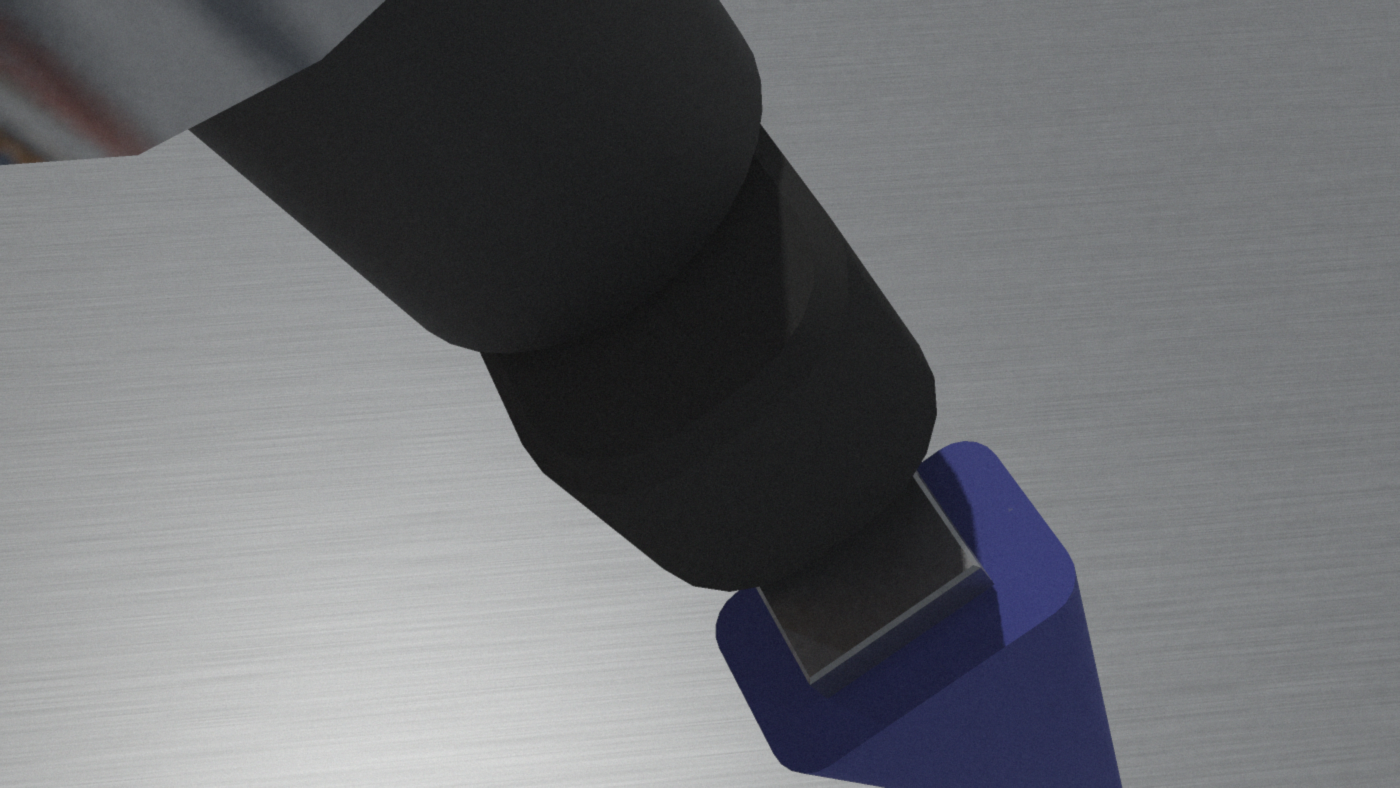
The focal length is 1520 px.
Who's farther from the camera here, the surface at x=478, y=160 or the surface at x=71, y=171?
surface at x=71, y=171
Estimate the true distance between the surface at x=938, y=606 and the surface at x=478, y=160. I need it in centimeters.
7.1
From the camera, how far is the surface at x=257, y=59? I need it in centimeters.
10.7
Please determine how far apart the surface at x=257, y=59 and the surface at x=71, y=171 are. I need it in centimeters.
99.6
